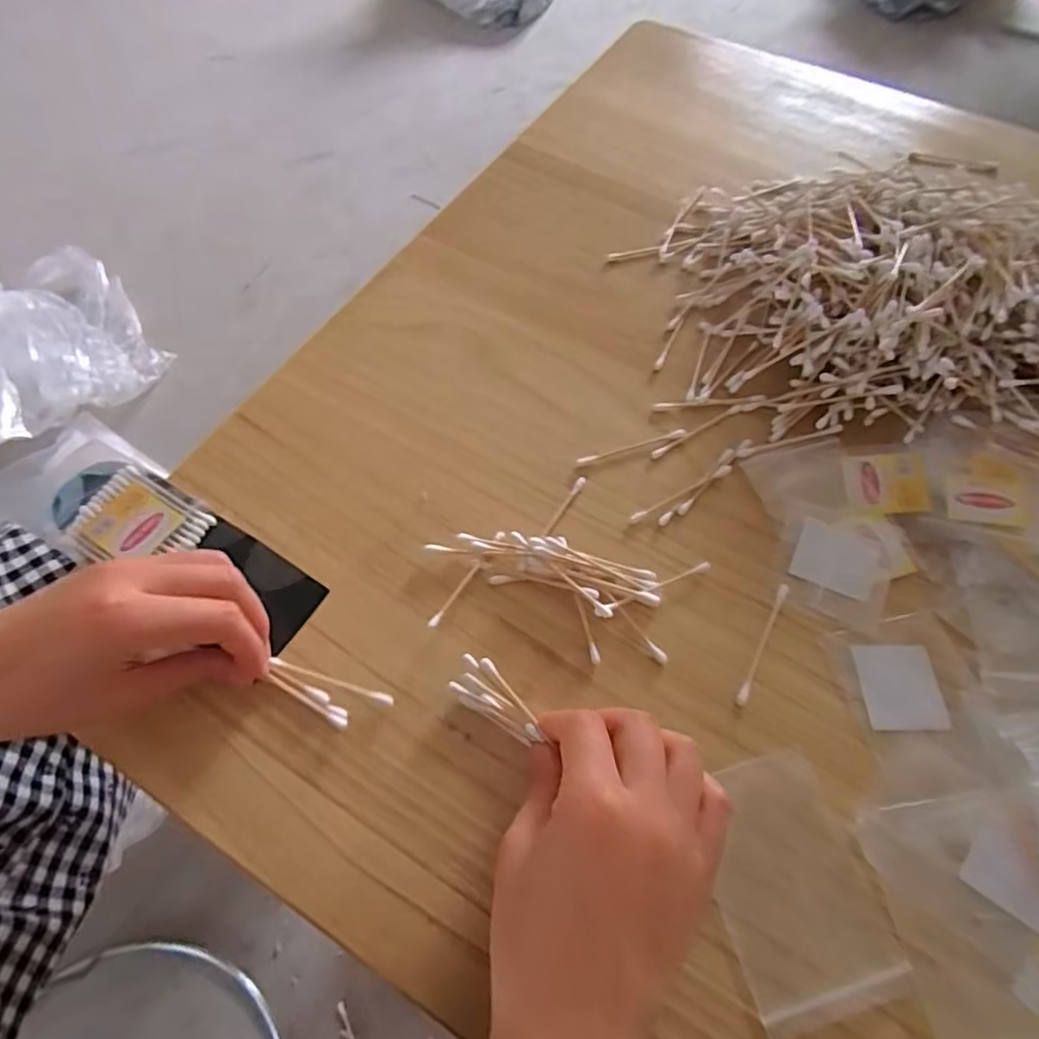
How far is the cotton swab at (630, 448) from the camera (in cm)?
37.5
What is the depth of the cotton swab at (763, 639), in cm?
32.5
